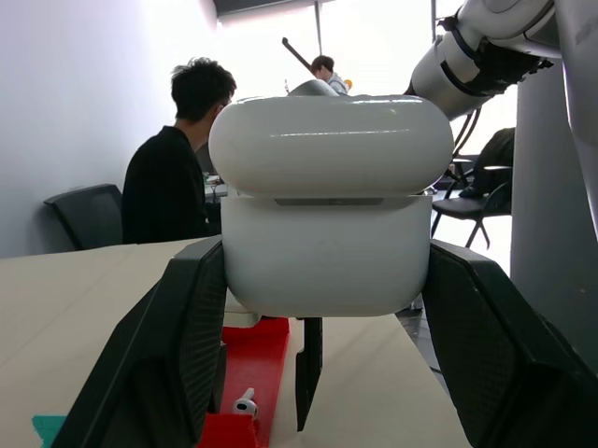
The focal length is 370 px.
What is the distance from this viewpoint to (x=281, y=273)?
0.086m

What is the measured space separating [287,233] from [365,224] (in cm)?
1.8

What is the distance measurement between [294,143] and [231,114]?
0.67 inches

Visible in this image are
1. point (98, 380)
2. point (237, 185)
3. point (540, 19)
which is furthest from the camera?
point (540, 19)

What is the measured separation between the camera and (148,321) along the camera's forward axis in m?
0.064

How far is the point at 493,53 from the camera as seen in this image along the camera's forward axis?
286 mm

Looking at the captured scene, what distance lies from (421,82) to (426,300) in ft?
0.993

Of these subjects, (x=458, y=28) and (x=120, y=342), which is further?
(x=458, y=28)

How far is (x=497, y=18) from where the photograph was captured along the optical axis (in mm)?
263

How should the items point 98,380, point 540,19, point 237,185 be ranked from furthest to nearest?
point 540,19 → point 237,185 → point 98,380

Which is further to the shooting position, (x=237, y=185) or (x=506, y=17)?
(x=506, y=17)

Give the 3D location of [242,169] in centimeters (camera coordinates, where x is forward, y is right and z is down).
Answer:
(7.9, -1.2, -1.2)

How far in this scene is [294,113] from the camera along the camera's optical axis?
78mm

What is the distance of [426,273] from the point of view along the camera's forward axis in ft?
0.286

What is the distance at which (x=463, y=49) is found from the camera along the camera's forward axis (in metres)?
0.297

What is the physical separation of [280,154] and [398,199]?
0.028 meters

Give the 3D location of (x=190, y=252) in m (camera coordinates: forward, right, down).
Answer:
(0.084, -0.025, 0.006)

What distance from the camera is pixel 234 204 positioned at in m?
0.086

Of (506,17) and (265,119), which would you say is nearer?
(265,119)

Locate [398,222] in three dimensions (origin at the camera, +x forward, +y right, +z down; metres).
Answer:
(0.083, 0.022, -0.001)

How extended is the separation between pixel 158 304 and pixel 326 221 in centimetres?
3.9

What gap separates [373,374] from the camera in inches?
11.76

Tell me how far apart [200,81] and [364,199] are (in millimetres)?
1024
